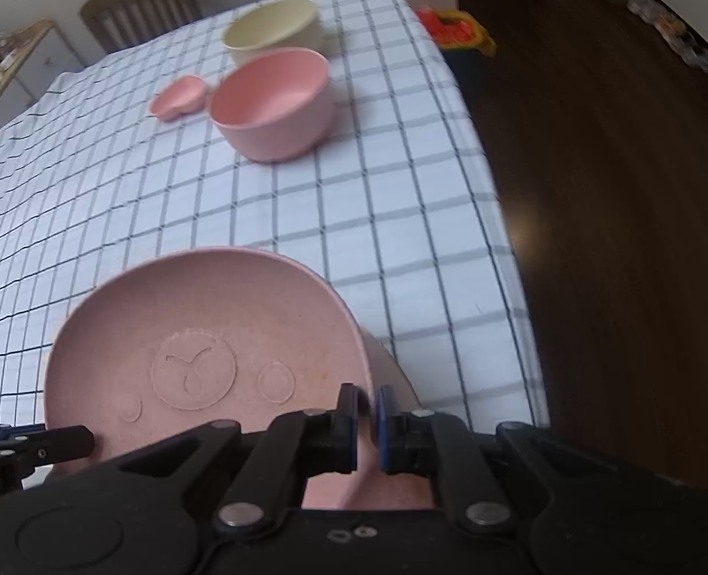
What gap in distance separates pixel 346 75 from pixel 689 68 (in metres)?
1.991

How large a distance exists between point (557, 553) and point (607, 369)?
1.048m

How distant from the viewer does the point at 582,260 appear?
1.024 meters

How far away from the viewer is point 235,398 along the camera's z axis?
7.13 inches

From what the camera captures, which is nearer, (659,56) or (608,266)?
(608,266)

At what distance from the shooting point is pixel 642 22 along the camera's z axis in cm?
147.5

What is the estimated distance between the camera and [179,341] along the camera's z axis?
0.628ft

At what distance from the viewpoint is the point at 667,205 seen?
1.039 meters

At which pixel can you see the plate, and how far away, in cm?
[206, 352], 18.9 cm

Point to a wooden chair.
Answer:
(142, 3)

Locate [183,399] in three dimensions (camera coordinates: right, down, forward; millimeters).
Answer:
(-82, 53, 184)

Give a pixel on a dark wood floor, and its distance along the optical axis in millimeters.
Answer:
(628,193), 1082 millimeters

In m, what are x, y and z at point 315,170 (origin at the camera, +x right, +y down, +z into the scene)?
(-0.033, -0.100, 0.349)

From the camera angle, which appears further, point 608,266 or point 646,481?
point 608,266

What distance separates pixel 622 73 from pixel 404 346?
5.840ft

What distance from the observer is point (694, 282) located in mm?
918

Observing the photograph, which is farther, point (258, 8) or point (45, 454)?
point (258, 8)

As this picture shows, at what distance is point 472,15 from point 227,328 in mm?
2045

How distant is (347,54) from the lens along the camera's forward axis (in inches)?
16.50

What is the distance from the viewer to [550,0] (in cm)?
163.6
